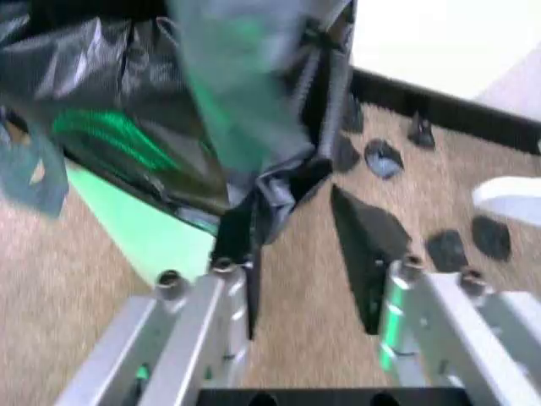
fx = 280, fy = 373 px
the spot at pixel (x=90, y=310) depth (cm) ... 32.6
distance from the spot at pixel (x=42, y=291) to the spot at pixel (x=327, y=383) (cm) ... 35.3
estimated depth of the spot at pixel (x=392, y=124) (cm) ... 50.8
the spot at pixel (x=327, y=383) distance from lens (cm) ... 32.3
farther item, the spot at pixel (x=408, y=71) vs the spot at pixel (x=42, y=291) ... spot at pixel (x=408, y=71)
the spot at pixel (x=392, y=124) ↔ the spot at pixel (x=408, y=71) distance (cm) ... 7.2
